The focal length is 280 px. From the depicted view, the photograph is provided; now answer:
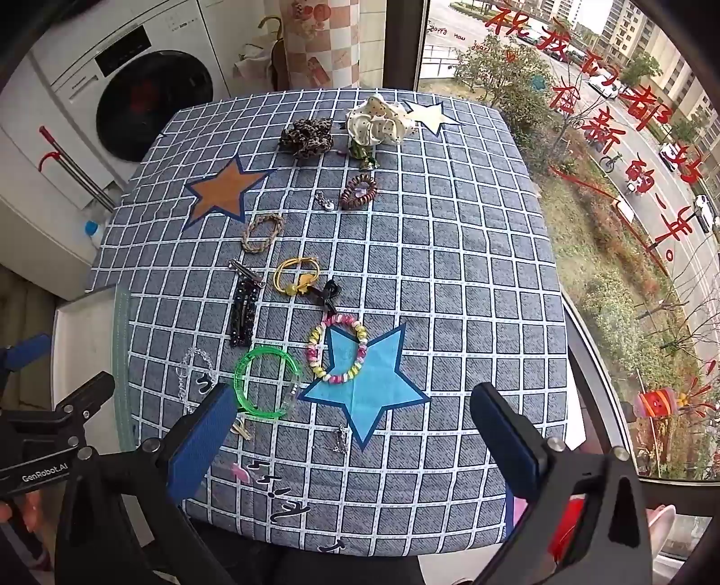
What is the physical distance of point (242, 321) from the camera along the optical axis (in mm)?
304

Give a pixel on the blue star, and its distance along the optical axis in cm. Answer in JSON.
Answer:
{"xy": [365, 383], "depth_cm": 28.7}

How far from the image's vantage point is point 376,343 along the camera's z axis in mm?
300

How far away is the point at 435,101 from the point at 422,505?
68.3 centimetres

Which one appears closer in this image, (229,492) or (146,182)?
(229,492)

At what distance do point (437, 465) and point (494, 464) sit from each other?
0.07 metres

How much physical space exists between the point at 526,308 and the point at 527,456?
30.2 cm

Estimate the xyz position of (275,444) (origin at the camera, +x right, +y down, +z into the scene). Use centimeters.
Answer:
(-8.3, 14.9, 26.7)

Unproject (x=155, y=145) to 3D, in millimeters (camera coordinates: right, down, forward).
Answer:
(-447, -365, 426)

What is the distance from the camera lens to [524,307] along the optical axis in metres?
0.31

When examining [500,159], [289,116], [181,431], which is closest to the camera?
[181,431]

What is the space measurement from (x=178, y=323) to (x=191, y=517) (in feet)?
0.86

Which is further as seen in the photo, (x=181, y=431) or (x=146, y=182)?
(x=146, y=182)

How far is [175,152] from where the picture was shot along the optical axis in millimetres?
422

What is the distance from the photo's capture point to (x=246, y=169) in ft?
1.26

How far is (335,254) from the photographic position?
1.091 ft

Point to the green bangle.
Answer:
[266,383]

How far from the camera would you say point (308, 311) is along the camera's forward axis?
31.2 cm

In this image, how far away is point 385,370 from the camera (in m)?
0.29
